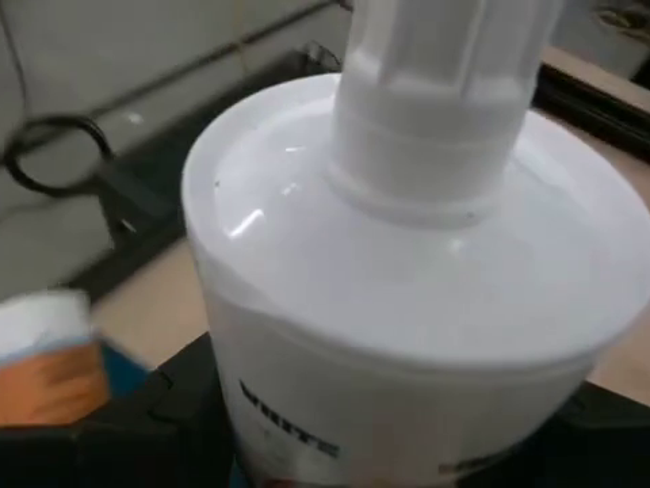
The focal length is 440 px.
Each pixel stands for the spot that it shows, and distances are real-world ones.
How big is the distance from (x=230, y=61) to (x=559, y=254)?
2.140m

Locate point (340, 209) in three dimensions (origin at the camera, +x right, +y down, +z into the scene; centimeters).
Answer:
(0.2, -0.4, 5.7)

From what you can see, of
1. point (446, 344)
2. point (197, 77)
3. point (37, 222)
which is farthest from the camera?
point (197, 77)

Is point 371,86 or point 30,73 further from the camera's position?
point 30,73

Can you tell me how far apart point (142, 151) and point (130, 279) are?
1.708 feet

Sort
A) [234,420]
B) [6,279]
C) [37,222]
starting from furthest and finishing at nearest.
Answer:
[37,222] → [6,279] → [234,420]

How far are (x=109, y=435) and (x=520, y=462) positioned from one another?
0.058 meters

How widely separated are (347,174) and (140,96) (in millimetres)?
1917

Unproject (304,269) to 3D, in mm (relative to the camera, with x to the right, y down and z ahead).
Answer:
(-3, 3, 52)

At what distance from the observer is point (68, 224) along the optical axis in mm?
1309

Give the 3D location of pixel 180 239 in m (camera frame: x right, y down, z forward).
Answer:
(-0.112, -0.004, 0.334)

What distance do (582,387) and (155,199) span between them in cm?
71.0

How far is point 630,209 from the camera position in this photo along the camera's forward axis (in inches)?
2.52

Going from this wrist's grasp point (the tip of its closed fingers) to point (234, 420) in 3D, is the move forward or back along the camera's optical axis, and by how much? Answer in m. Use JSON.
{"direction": "back", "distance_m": 0.039}

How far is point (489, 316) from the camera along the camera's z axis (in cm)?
5.0

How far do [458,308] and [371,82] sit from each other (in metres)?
0.028

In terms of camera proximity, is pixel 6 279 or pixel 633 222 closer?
pixel 633 222

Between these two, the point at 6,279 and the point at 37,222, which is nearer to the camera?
the point at 6,279

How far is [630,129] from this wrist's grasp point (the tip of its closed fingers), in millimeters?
558

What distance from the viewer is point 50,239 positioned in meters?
1.265

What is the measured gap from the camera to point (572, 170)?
0.067 metres

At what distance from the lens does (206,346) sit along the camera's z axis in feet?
0.271

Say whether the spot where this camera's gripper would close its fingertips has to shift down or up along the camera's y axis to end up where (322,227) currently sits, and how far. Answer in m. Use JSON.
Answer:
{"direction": "up", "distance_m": 0.022}

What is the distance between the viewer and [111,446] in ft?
0.131

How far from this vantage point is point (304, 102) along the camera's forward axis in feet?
0.231

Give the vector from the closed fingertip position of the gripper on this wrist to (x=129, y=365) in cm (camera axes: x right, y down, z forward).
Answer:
(-12.2, 5.5, 15.1)

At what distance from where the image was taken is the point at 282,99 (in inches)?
2.79
